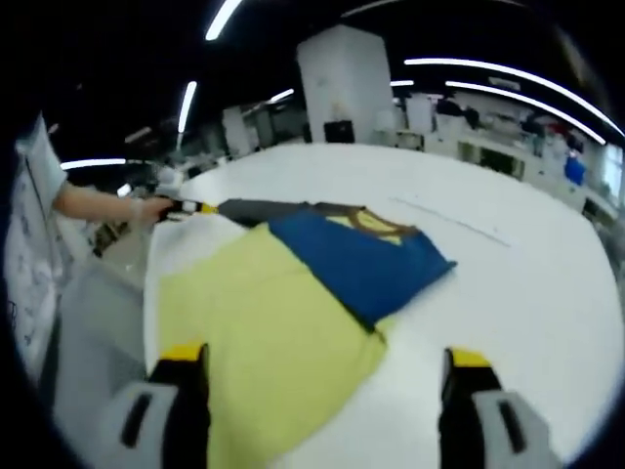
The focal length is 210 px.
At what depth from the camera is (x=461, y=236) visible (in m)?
0.305

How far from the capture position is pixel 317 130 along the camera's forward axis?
277.9 cm

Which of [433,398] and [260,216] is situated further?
[260,216]

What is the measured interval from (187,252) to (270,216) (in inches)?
8.40

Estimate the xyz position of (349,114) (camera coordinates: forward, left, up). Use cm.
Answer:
(226.9, -35.9, 183.1)

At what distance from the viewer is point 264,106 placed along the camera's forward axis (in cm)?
448.9

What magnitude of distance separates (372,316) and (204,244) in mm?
390

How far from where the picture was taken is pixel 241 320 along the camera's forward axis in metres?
0.234

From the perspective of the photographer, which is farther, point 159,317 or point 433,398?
point 159,317

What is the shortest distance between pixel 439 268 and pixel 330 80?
3.064m

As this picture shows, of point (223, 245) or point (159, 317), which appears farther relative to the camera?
point (223, 245)

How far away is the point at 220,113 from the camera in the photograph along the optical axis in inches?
159.83

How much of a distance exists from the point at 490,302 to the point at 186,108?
243.41 inches

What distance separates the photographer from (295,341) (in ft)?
0.673

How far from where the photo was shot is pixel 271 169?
887 millimetres

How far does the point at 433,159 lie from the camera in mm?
753

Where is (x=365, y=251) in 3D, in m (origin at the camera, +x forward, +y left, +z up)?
(0.302, -0.065, 0.001)
